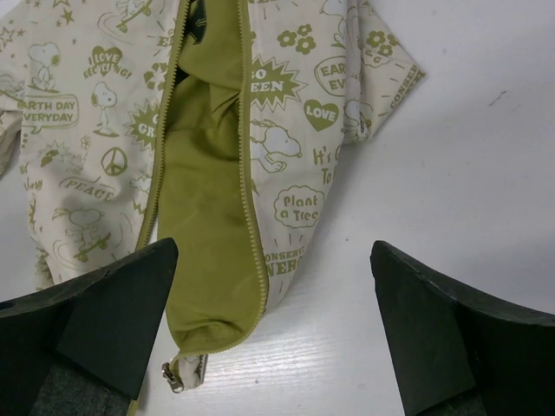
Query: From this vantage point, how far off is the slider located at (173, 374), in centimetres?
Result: approx. 32.8 centimetres
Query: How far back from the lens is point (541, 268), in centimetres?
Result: approx. 27.0 centimetres
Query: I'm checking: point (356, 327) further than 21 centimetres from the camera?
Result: yes
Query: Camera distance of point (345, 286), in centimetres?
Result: approx. 30.9 centimetres
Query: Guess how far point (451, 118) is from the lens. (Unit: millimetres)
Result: approx. 298 millimetres
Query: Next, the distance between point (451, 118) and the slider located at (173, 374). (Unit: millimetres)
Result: approx. 352 millimetres
